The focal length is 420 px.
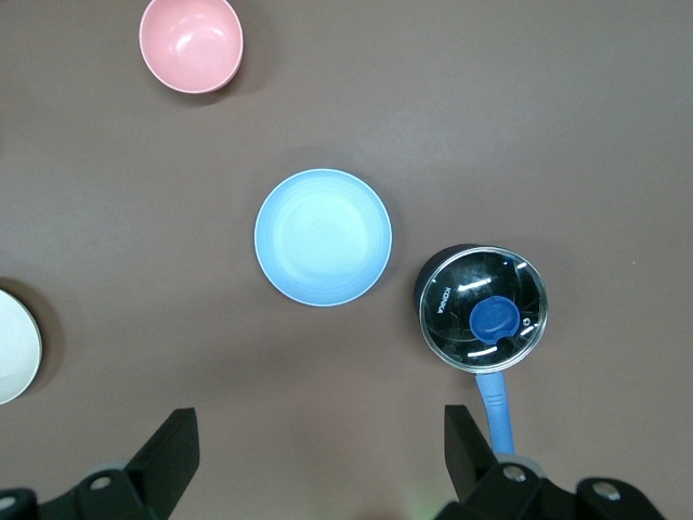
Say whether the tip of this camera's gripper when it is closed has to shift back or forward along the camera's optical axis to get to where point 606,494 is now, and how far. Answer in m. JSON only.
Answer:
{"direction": "back", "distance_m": 0.070}

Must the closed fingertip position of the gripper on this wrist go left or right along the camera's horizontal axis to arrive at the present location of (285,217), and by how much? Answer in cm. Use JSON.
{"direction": "left", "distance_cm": 8.5}

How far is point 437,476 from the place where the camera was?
2.213 ft

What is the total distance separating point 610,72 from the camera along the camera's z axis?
1.943 feet

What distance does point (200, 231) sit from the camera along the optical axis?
635 millimetres

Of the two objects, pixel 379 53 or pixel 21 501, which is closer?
pixel 21 501

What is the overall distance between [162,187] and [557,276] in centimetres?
61.2

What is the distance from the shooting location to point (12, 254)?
63.8 cm

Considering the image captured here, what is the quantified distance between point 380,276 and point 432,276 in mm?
111

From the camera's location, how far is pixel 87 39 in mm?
596

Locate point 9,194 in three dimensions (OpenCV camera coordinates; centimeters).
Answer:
(-51.5, -10.2, 62.8)

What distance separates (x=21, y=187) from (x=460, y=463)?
748 millimetres

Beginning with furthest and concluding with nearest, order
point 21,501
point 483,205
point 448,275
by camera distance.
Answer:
point 483,205
point 448,275
point 21,501

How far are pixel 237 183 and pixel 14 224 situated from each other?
0.35 m

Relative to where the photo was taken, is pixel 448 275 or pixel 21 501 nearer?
pixel 21 501

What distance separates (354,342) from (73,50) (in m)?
0.59

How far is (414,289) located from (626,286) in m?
0.33

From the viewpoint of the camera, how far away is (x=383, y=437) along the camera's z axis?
2.184 ft

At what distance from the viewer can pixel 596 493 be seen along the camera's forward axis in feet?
0.31

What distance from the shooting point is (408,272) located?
2.098 ft

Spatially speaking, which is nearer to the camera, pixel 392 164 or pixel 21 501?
pixel 21 501

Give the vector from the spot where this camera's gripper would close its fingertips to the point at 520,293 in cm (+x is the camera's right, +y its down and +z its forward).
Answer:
(23.3, -1.9, 37.9)

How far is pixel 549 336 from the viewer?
0.65 meters

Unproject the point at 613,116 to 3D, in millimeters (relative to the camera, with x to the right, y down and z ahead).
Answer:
(383, -211, 602)

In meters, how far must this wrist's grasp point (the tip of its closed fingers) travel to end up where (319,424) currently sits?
0.54

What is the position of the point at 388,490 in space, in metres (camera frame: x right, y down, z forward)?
(0.063, 0.372, 0.678)

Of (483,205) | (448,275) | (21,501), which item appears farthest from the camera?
(483,205)
